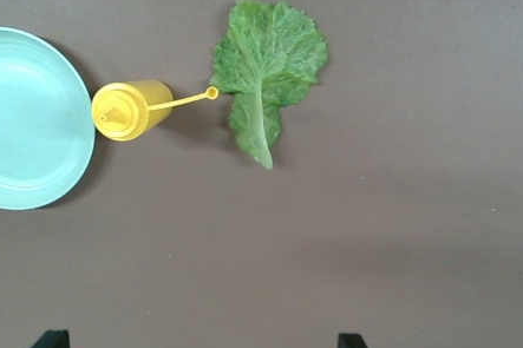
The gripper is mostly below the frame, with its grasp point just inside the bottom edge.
lateral correction for the leaf at column 270, row 57:
right
gap fingertips the mint green plate at column 2, row 104 (cm):
45
the leaf at column 270, row 57 range from camera (cm):
47
